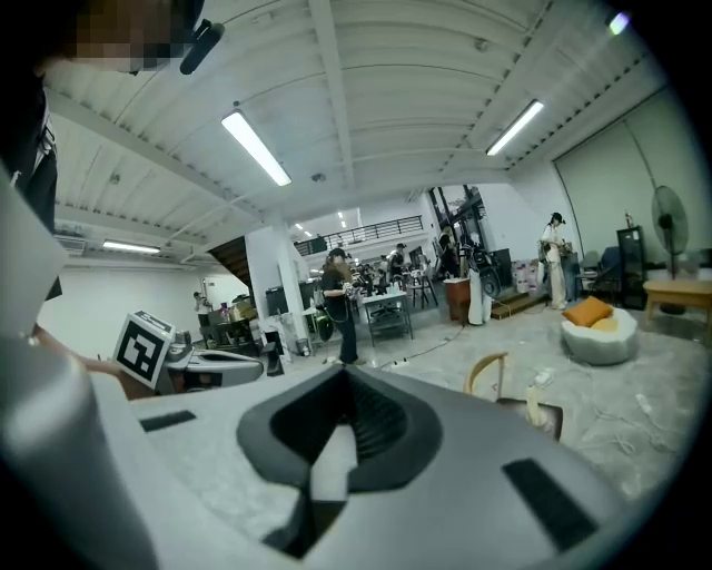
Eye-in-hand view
Query: Range to point (346, 174)? Round it.
Result: 2.3 m from the camera.
Query: Distance of point (241, 148) from the lens? Round it.
Result: About 1.4 m.
Query: Identify the one closer to the camera: point (309, 320) or point (314, 356).
Result: Point (314, 356), by the look of it.
Query: Give the depth of point (460, 172) relative to the camera. Round it.
Result: 2.7 m, roughly.
Query: Compared to point (348, 338), how much farther from the lens is point (443, 321)? Round it.
Result: Just about 0.7 m.
